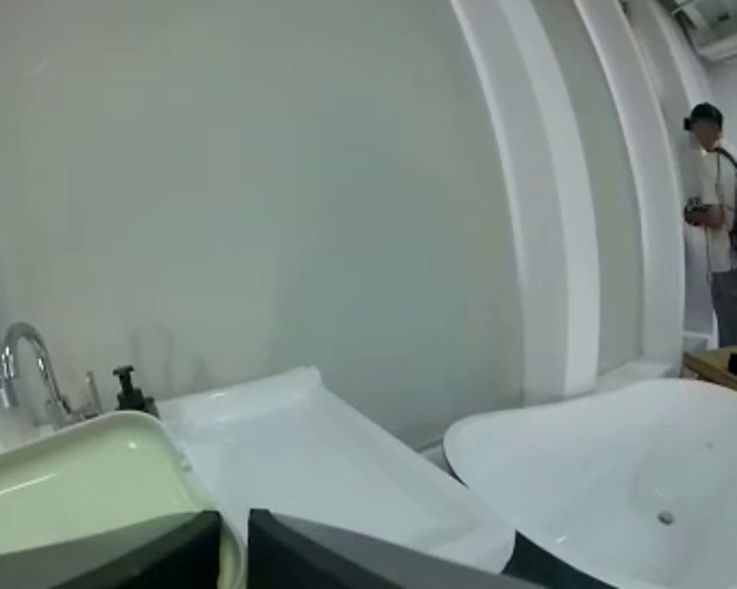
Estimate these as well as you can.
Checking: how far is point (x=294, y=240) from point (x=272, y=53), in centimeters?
50.6 cm.
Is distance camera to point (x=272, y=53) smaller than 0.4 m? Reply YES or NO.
NO.
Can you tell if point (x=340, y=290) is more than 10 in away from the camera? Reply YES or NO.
YES.
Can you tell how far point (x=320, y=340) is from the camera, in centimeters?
81.2 cm.
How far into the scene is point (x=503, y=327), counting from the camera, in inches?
43.2 in.
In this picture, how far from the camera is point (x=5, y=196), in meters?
0.456 m.
